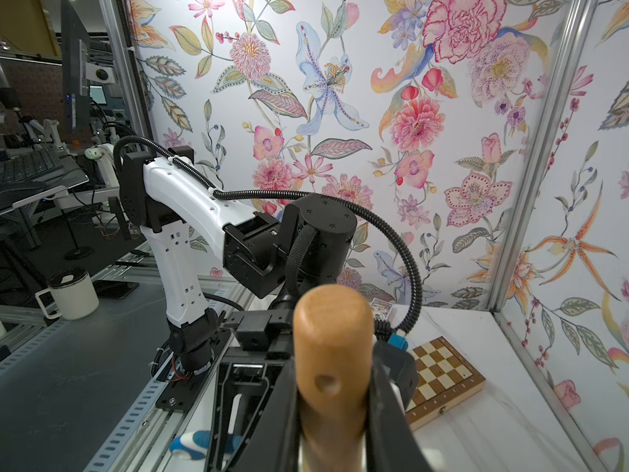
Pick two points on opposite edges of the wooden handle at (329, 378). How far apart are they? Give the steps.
Real size ≈ 2.1 cm
Opposite edges: (296, 378), (369, 378)
Apparent size = 369 − 296 = 73 px
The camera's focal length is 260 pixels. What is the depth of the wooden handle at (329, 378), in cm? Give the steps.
Distance = focal length × real size / apparent size = 260 × 2.1 / 73 = 7.5 cm
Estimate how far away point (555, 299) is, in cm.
59.5
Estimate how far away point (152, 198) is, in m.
0.36
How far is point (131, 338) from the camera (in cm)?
64.8
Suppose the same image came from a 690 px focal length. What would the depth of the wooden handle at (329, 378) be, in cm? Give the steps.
Distance = focal length × real size / apparent size = 690 × 2.1 / 73 = 19.8 cm
